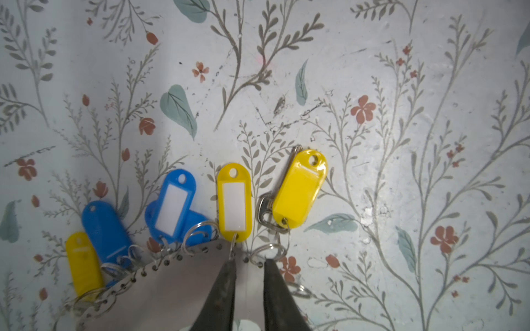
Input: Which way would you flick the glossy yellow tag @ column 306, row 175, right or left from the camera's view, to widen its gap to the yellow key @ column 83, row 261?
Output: right
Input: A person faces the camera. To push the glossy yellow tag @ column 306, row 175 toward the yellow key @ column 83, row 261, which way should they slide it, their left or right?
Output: right
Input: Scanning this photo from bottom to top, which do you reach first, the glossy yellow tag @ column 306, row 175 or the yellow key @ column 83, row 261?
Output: the yellow key
